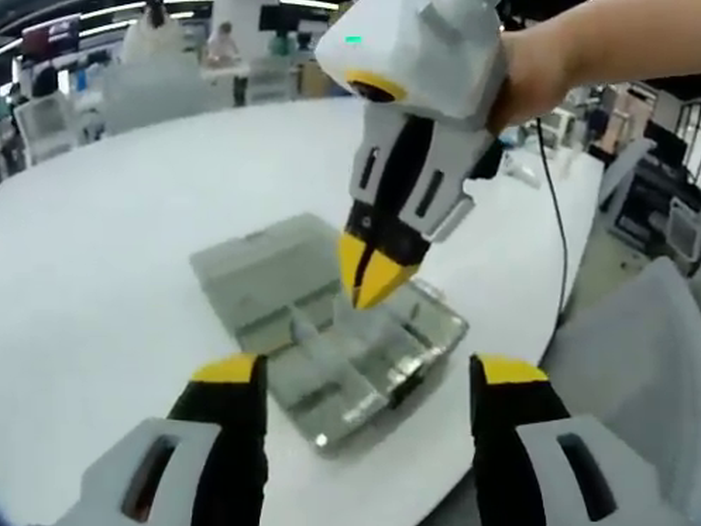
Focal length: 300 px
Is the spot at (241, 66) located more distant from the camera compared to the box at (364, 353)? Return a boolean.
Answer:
True
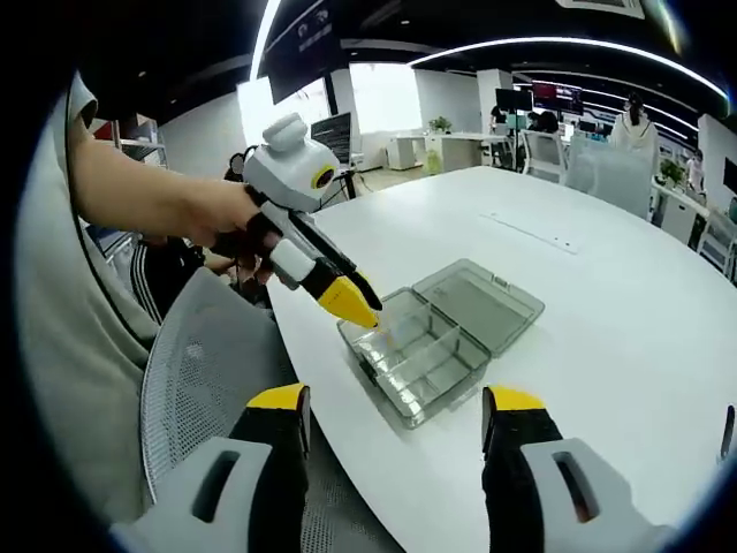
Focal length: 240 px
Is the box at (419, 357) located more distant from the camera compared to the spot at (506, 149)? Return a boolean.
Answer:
False
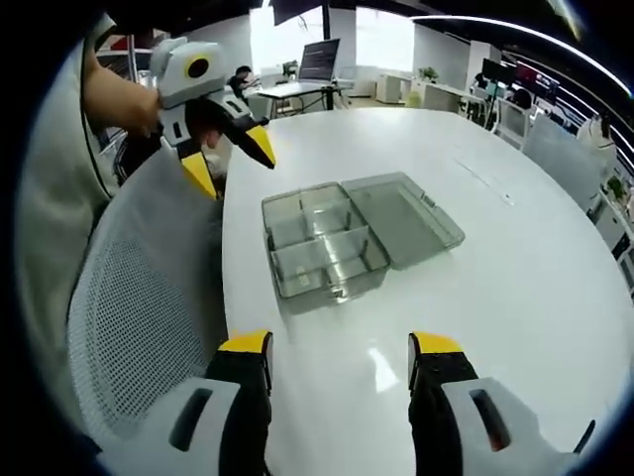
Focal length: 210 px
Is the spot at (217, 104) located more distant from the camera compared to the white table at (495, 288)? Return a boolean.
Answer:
False
